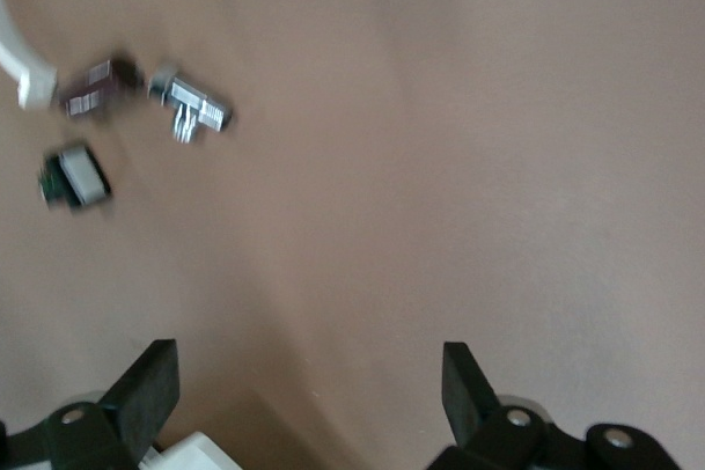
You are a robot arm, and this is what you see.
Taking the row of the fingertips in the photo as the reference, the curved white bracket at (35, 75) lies above it.
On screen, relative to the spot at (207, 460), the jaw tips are higher.
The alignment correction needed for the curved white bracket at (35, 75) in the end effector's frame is 22.7 centimetres to the left and 14.0 centimetres up.
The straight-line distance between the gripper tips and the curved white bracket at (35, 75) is 33.1 centimetres.
